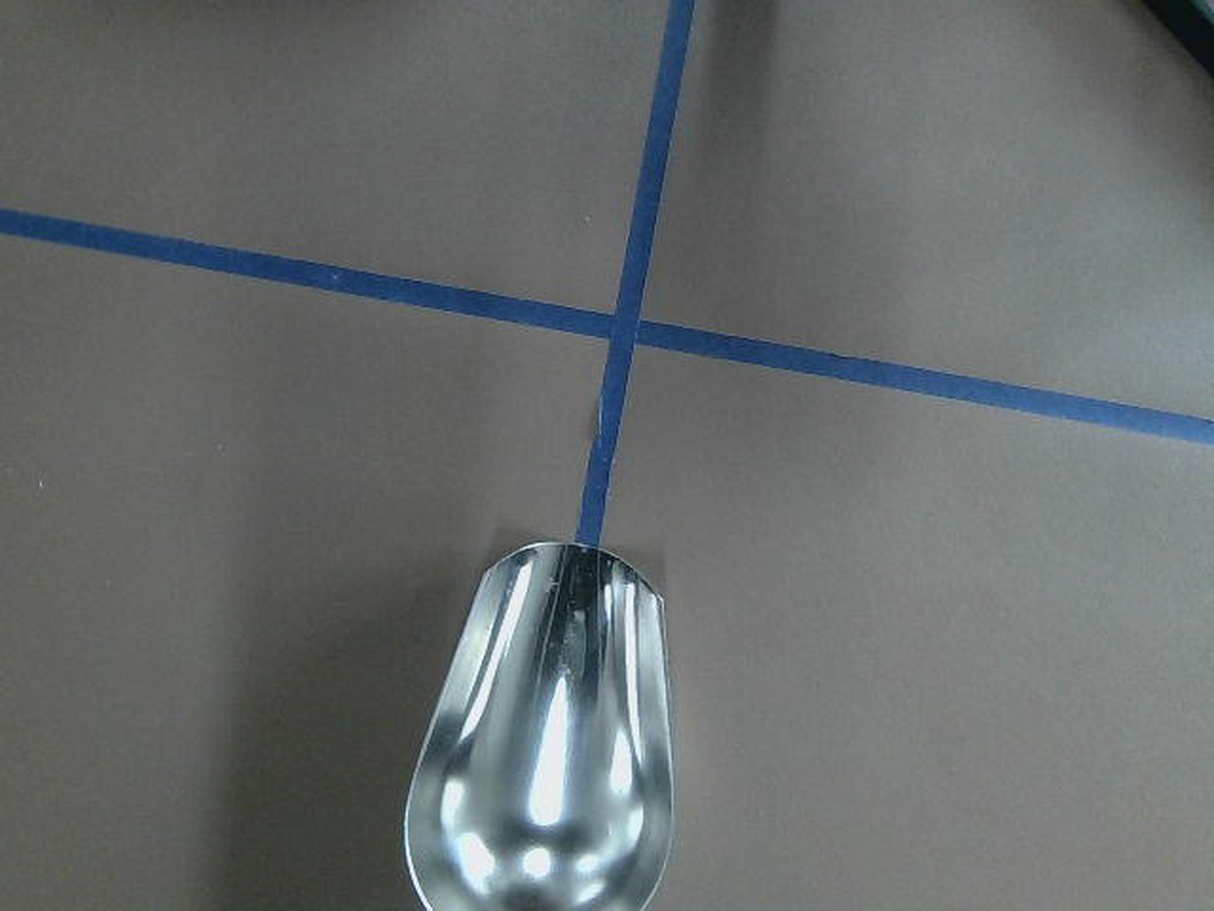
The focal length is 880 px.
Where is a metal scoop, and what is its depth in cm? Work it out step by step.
Location: (541, 796)
Edge pixels: (431, 726), (670, 726)
Size in the image = 670 − 431 = 239 px
Physical size ≈ 9.1 cm
Distance = focal length × physical size / size in the image = 880 × 9.1 / 239 = 33.5 cm
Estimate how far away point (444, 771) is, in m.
0.326
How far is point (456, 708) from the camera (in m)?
0.331
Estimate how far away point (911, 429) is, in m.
0.360
